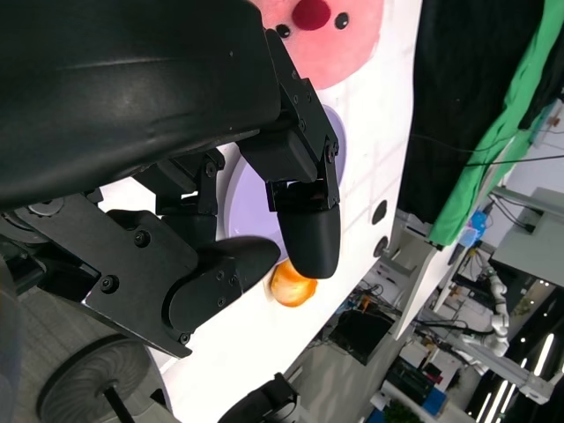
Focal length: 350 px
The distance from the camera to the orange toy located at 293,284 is 19.2 inches.
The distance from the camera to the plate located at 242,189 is 14.0 inches.
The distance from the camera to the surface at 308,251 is 5.8 inches.
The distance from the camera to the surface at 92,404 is 50.8 inches.
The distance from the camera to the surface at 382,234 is 32.5 inches.
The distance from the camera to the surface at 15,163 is 2.0 inches.
